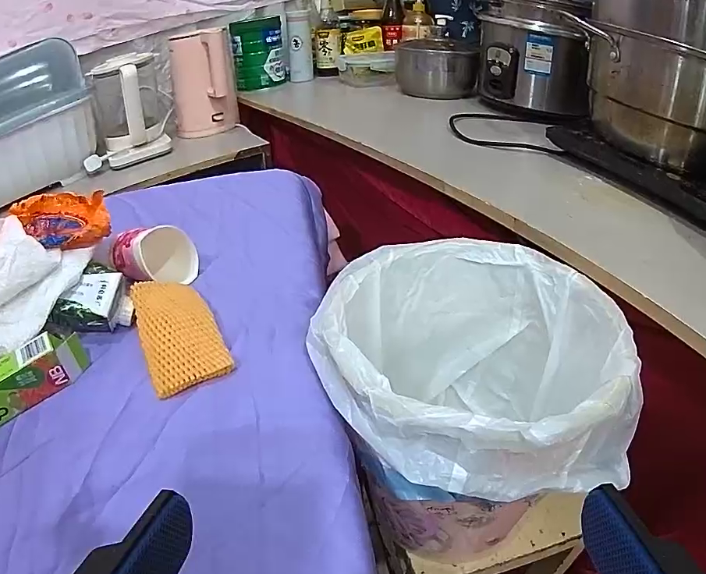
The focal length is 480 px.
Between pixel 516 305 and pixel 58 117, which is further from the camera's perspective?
pixel 58 117

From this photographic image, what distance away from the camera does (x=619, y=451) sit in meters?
0.321

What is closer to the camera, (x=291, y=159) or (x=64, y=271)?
(x=64, y=271)

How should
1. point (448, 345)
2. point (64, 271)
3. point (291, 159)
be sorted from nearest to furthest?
point (64, 271), point (448, 345), point (291, 159)

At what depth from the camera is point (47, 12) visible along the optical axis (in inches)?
31.60

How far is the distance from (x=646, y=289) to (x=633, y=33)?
344 millimetres

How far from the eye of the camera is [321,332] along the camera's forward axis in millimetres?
365

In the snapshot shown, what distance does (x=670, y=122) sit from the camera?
49.4 centimetres

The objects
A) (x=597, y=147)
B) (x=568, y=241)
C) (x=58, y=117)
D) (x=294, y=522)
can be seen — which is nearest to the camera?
(x=294, y=522)

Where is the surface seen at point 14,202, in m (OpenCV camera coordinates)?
(-0.716, -0.208, 0.834)

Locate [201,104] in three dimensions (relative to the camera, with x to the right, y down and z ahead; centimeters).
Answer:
(-33.2, -40.8, 97.5)

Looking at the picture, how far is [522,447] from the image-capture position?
268 millimetres

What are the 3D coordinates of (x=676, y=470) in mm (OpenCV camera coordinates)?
(396, 212, 463)

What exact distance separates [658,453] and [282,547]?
0.480m

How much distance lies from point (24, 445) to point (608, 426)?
1.469 ft

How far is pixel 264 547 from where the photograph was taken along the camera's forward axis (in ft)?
0.843

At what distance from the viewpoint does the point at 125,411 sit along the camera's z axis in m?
0.343

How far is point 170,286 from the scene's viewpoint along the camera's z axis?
44.1cm

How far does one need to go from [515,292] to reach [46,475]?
17.97 inches

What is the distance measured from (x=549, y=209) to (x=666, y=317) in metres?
0.195

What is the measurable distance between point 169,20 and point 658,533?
1412mm

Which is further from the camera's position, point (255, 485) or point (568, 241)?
point (568, 241)

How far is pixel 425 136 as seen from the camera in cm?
73.1
